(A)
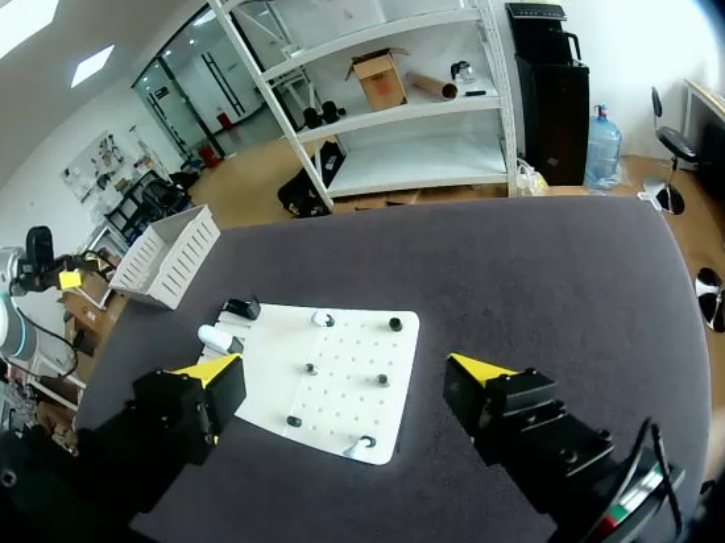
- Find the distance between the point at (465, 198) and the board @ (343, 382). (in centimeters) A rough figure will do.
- 145 centimeters
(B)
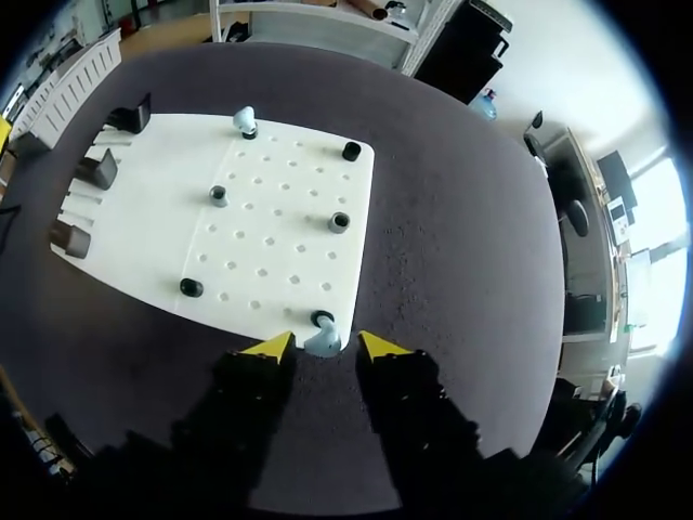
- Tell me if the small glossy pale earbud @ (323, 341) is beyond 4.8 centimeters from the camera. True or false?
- True
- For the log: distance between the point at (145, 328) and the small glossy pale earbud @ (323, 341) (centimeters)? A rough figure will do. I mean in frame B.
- 13 centimeters
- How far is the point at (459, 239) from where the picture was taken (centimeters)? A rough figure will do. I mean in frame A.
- 34 centimeters
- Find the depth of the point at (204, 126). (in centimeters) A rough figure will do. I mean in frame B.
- 15 centimeters
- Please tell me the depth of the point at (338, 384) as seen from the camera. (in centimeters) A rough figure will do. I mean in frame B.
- 13 centimeters
